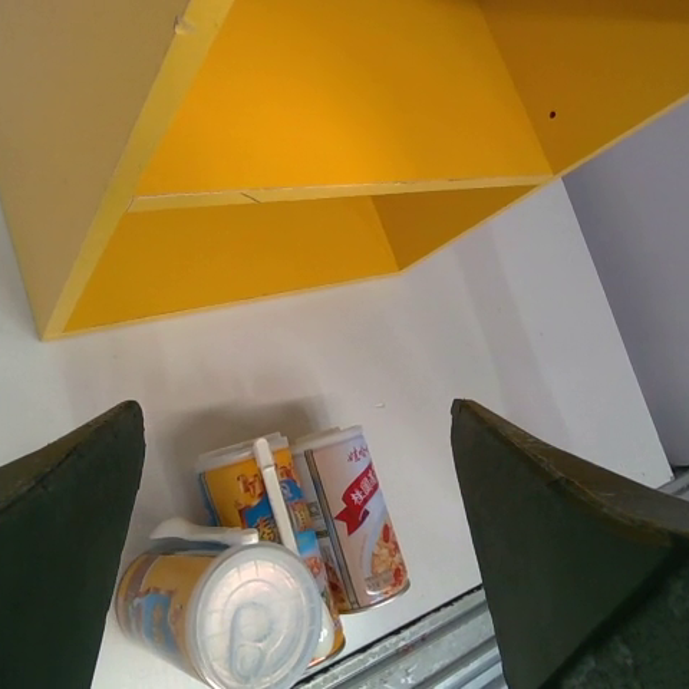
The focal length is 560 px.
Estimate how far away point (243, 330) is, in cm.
45.6
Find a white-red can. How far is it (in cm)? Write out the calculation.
Position in the image: (359, 544)
Endpoints: (324, 433), (376, 604)
Size in the image = sqrt((376 - 324)^2 + (604 - 433)^2) = 179 px
Actual size: about 12.1 cm
Depth = focal length * actual size / size in the image = 560 * 12.1 / 179 = 37.9 cm
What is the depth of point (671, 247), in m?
0.75
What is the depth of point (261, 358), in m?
0.46
